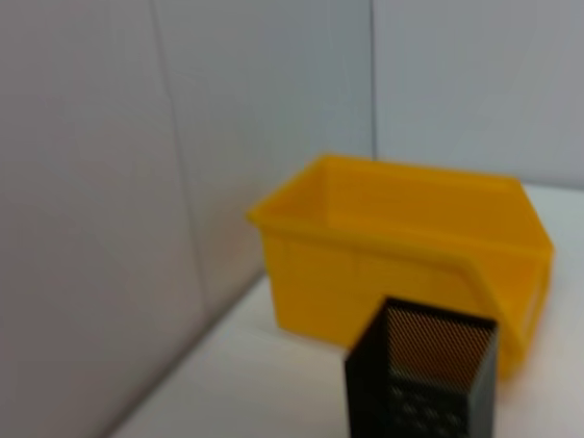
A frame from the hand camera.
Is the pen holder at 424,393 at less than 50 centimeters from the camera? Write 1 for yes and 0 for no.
1

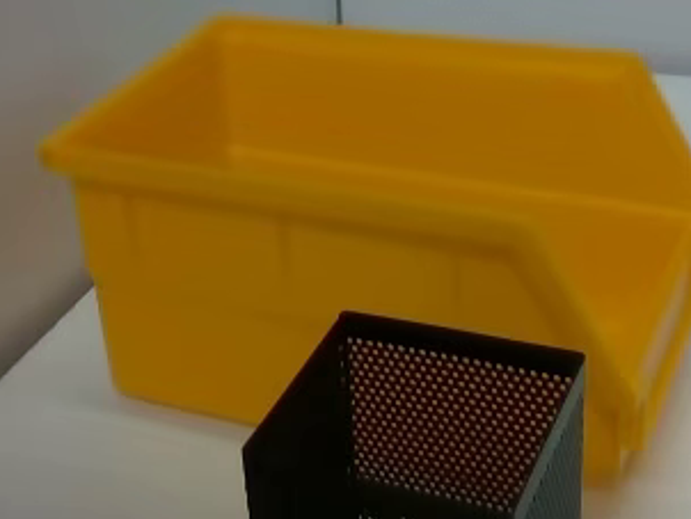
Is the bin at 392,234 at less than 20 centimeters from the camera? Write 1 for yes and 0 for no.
0

